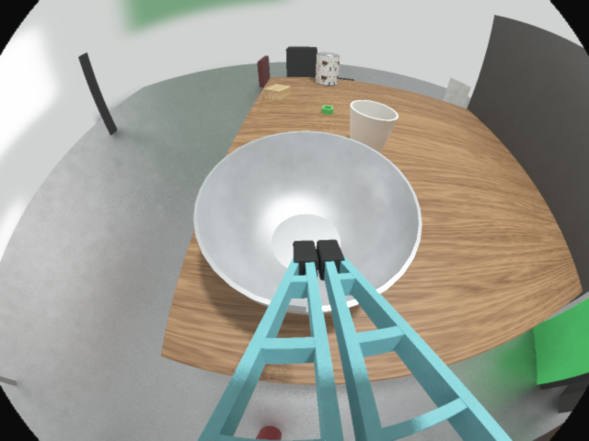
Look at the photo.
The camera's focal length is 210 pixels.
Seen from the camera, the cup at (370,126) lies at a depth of 271 millimetres.
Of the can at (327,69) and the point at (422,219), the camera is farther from the can at (327,69).
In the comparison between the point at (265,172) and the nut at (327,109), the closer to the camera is the point at (265,172).
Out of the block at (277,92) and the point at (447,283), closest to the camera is the point at (447,283).
